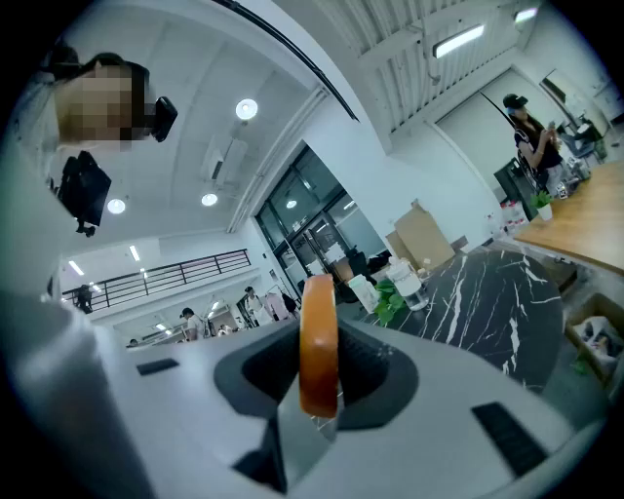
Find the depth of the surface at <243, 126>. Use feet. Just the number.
9.8

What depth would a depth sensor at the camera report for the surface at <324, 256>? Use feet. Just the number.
13.9

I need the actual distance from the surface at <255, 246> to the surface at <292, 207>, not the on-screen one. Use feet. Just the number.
6.4

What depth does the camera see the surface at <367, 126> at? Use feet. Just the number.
6.6

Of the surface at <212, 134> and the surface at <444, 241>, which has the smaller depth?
surface at <444, 241>

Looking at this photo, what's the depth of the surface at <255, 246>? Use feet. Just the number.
16.8

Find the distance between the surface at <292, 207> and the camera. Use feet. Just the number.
15.3

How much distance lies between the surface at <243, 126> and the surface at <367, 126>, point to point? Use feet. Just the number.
10.4

